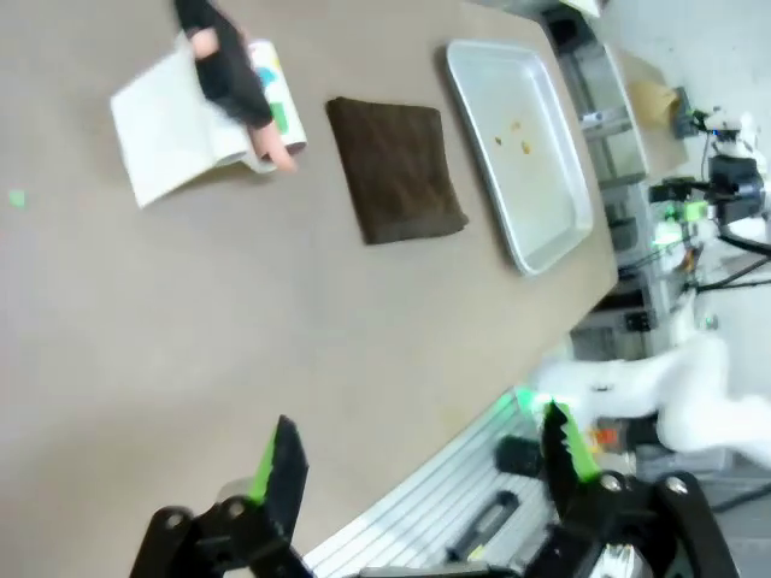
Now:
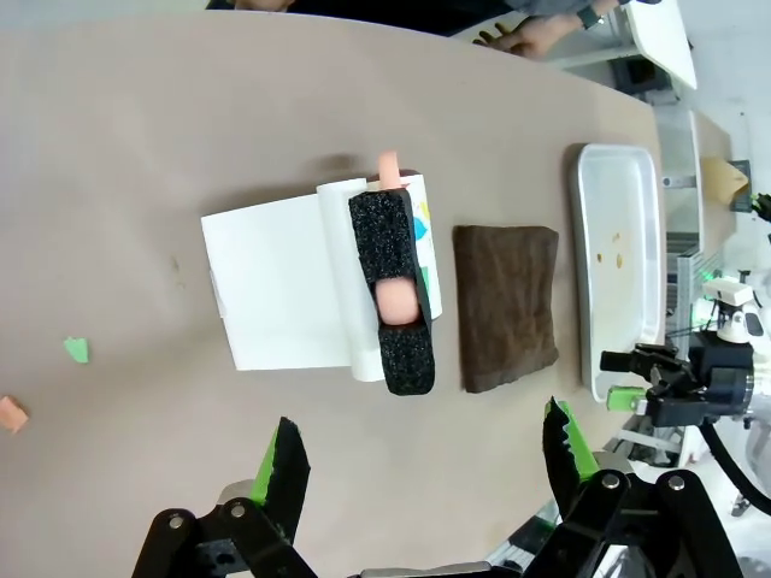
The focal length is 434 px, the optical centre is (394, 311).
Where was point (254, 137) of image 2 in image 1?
[147, 49]
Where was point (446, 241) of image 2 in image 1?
[320, 113]
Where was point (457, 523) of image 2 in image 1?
[397, 389]
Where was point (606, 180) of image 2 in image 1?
[491, 76]
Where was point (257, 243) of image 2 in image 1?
[145, 101]
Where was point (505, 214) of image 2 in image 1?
[378, 96]
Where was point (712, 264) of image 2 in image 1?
hidden
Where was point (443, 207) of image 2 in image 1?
[313, 86]
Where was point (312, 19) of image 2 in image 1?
out of view
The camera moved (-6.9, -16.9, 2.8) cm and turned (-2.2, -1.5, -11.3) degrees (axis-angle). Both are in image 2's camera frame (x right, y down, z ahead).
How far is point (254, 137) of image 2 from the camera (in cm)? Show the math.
Same point in image 1: (147, 49)
Lens distortion: too large to triangulate
Depth ≈ 26.5 cm
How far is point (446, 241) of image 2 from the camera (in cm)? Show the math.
Same point in image 1: (320, 113)
Lens distortion: too large to triangulate
Depth ≈ 38.3 cm
